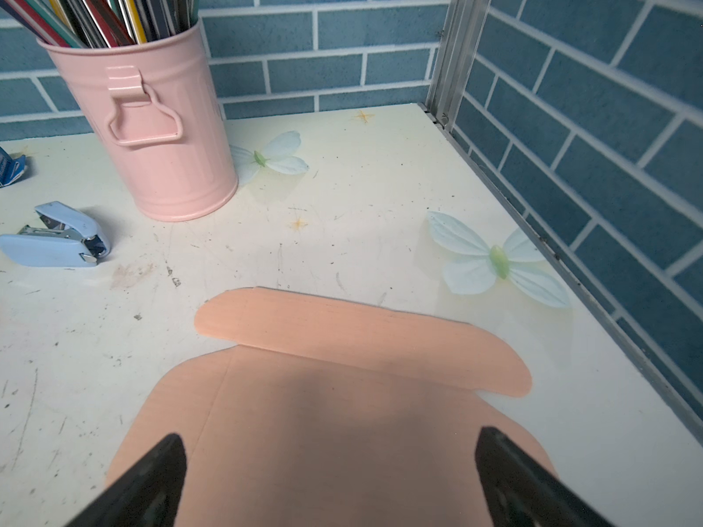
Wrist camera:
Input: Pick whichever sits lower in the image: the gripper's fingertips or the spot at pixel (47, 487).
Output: The spot at pixel (47, 487)
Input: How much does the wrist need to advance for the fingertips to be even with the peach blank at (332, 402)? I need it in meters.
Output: 0.057 meters
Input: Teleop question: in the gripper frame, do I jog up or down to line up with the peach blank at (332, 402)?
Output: Down
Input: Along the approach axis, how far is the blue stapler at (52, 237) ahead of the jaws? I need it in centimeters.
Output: 13.6 centimeters
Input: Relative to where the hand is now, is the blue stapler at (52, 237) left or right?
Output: Left
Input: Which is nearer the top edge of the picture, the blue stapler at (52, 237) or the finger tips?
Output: The blue stapler at (52, 237)
